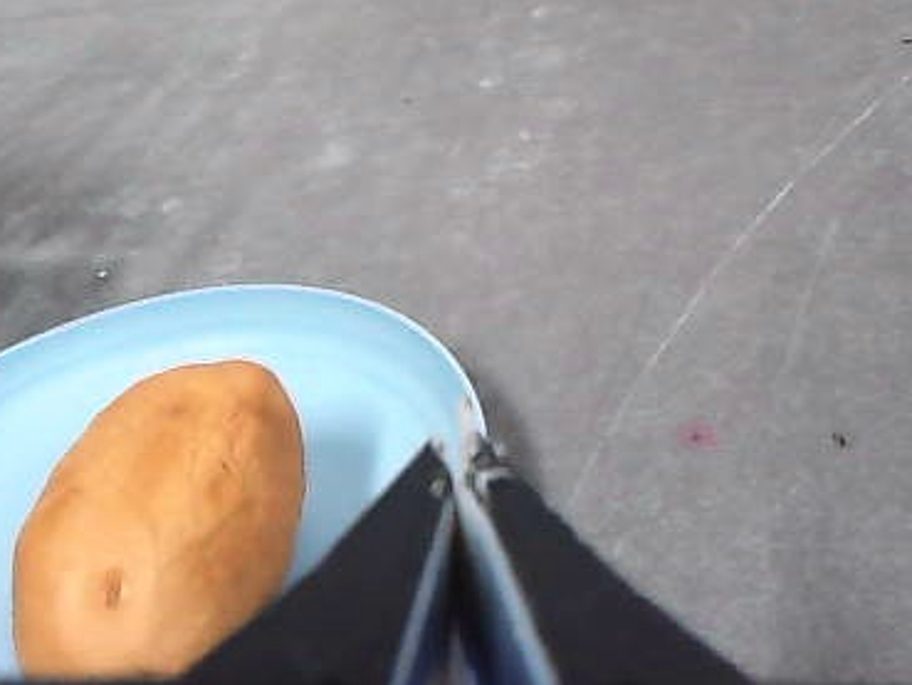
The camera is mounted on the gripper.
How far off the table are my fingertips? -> To bring its tips level with the table, the hand must descend 125 millimetres.
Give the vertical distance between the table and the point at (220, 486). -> The point at (220, 486) is 49 millimetres above the table.
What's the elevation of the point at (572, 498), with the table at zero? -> The point at (572, 498) is 0 millimetres above the table.
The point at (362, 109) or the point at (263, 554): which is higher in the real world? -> Of the point at (362, 109) and the point at (263, 554), the point at (263, 554) is higher.
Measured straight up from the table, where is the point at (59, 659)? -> The point at (59, 659) is 39 millimetres above the table.
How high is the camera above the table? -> The camera is 217 millimetres above the table.
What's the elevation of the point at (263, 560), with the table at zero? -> Measured up from the table, the point at (263, 560) is at 28 millimetres.
